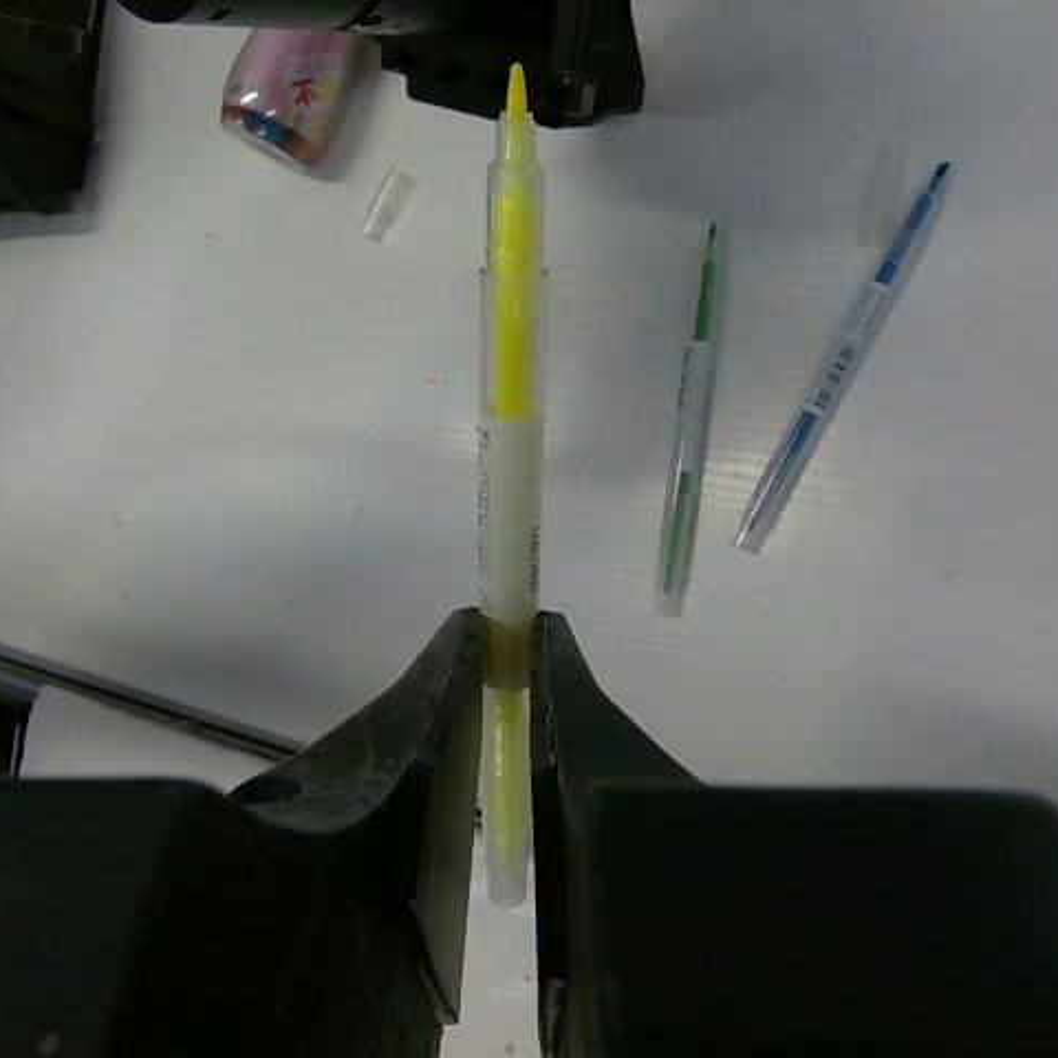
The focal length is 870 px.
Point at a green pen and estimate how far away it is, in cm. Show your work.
Position in the image: (691, 430)
Edges: (668, 613), (718, 228)
Span in pixels = √((718 − 668)² + (613 − 228)²) = 388 px
Physical span ≈ 14.5 cm
Distance = focal length × physical span ÷ span in pixels = 870 × 14.5 ÷ 388 = 32.5 cm
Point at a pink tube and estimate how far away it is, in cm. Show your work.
Position in the image: (292, 93)
Edges: (232, 70), (343, 107)
Span in pixels = √((343 − 232)² + (107 − 70)²) = 117 px
Physical span ≈ 4.9 cm
Distance = focal length × physical span ÷ span in pixels = 870 × 4.9 ÷ 117 = 36.4 cm
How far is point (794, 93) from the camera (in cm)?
31.3
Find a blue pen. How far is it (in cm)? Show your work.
Position in the image: (843, 364)
Edges: (742, 547), (949, 166)
Span in pixels = √((949 − 742)² + (547 − 166)²) = 434 px
Physical span ≈ 14.6 cm
Distance = focal length × physical span ÷ span in pixels = 870 × 14.6 ÷ 434 = 29.3 cm
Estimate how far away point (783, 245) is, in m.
0.312
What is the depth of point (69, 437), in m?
0.488
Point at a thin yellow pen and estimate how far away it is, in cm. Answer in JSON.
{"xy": [508, 419], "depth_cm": 12.4}
